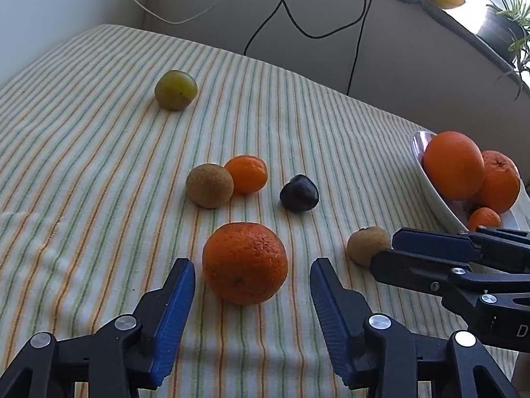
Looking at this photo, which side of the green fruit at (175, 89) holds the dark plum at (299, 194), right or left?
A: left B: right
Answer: B
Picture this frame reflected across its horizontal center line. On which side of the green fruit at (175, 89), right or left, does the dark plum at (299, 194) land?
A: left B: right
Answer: B
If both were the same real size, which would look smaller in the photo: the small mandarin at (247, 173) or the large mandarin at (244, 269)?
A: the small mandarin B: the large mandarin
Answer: A
